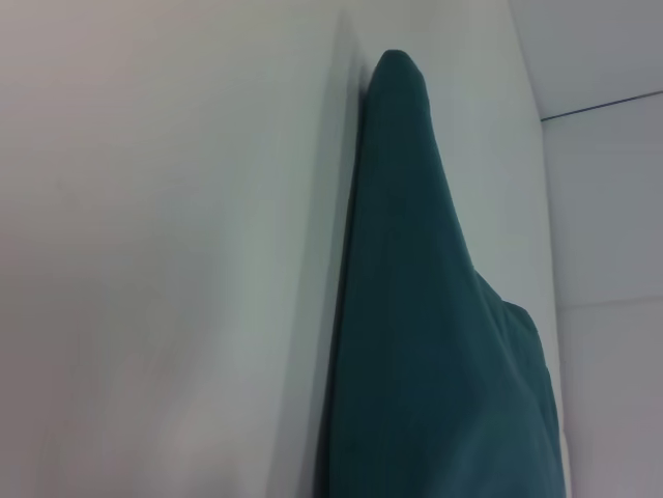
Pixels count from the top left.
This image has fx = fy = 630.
Q: I'm trying to figure out if the point at (367, 325) or the point at (602, 335) is closer to the camera. Which?
A: point at (367, 325)
Q: How far away does the point at (661, 363) sit from the point where this was shot in meters? Number only.
A: 0.854
Q: Depth to the point at (552, 46), please. Measure in meters. Number only.
A: 1.023
Q: What's the distance to the point at (424, 74) from the camera position in meters? Number only.
A: 0.450
Q: Please report the distance between the lens and the point at (224, 76). Measure in meters. Number only.
A: 0.209
Q: How far away does the point at (182, 244) sit from the point where this was shot in meters? Number only.
A: 0.176
